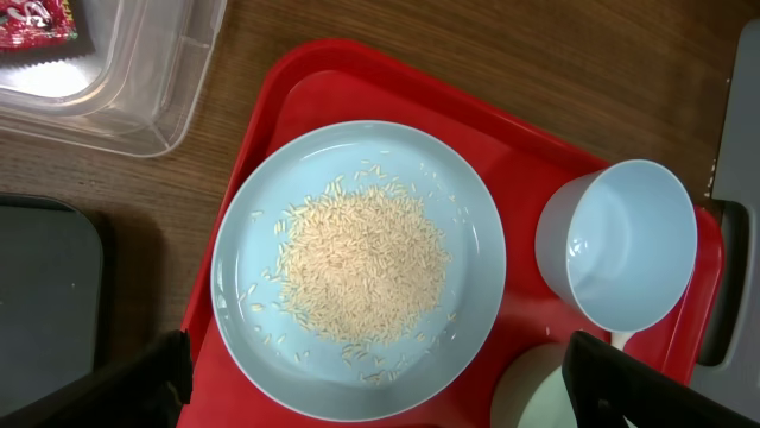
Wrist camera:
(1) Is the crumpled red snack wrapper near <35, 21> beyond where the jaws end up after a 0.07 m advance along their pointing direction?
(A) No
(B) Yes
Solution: B
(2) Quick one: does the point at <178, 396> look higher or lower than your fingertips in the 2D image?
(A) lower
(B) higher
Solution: A
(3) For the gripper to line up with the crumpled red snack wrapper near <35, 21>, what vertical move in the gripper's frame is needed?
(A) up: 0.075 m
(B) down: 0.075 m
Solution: A
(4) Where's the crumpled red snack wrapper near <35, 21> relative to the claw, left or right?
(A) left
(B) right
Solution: A
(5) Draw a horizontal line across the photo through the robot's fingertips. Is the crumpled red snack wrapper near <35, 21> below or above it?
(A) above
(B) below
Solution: A
